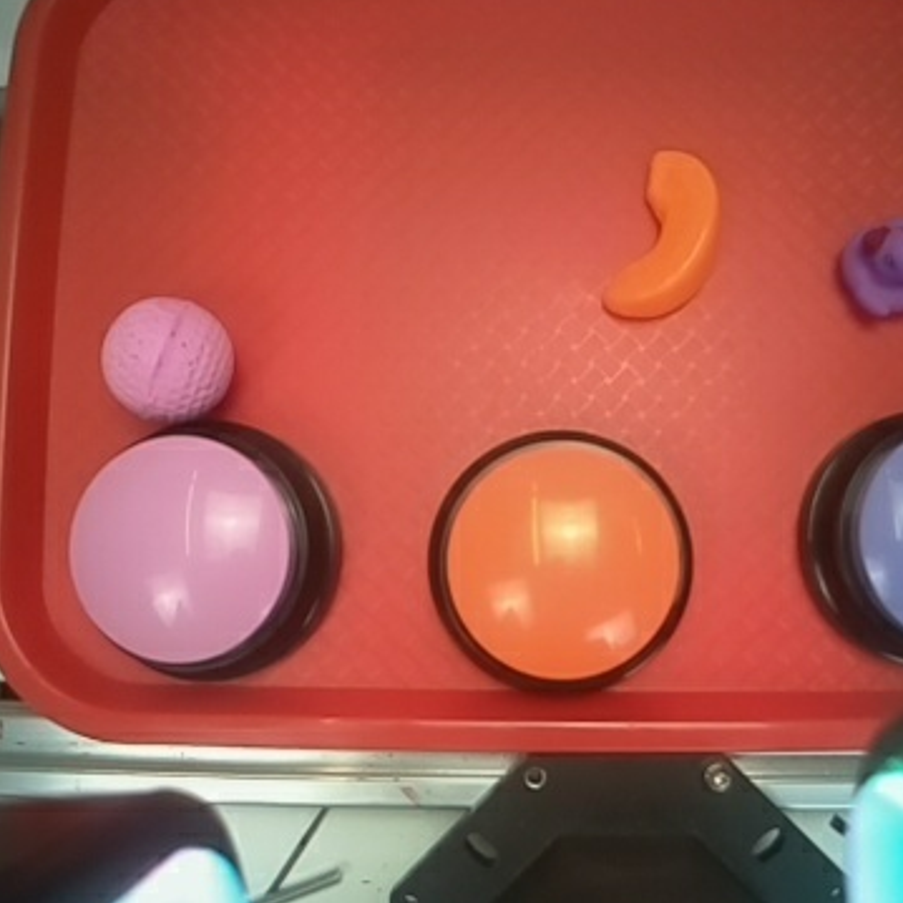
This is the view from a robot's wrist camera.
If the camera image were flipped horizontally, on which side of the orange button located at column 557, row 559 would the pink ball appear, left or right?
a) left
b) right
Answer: b) right
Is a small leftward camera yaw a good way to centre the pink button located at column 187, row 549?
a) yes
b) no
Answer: a) yes
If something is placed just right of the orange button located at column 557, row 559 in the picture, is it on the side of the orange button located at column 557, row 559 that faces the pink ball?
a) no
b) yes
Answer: a) no
